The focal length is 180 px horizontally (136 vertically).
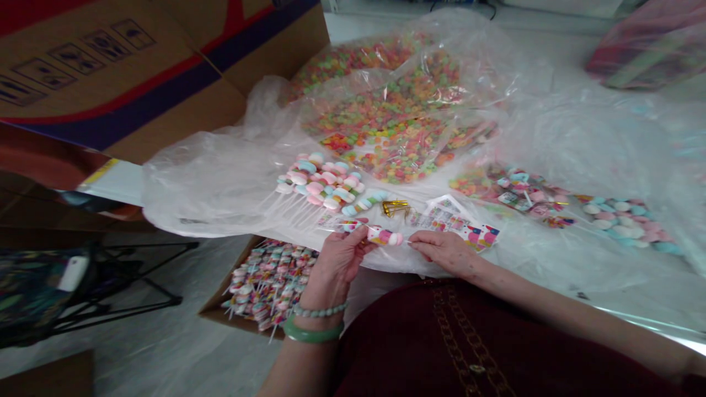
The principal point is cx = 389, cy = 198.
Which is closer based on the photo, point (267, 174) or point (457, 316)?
point (457, 316)

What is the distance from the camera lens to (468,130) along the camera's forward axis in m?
0.400

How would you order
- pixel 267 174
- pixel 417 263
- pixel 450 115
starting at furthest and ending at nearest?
pixel 450 115 → pixel 267 174 → pixel 417 263

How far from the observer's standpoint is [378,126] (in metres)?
0.447

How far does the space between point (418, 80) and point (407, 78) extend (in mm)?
28

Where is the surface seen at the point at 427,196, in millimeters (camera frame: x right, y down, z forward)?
(81, -7, 382)

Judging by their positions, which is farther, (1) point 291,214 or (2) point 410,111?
(2) point 410,111

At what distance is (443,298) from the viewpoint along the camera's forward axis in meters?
0.261

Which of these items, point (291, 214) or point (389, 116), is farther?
point (389, 116)

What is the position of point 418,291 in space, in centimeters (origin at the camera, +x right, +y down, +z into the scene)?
(4.9, 21.3, 30.5)

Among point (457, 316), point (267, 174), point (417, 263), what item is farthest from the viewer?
point (267, 174)

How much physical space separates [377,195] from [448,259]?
7.97 inches

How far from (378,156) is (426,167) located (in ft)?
0.371

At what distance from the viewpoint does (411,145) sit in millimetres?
416

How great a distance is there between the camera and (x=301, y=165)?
32.9cm

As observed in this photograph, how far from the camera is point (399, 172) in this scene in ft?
1.253

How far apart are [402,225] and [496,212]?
0.192m

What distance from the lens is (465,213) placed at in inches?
13.69

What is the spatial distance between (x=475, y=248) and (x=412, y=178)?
0.218m

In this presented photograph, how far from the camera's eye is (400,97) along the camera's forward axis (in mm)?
433

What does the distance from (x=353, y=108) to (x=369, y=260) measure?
466mm

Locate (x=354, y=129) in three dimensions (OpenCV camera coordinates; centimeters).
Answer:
(-9.0, -23.1, 44.4)

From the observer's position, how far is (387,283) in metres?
0.361
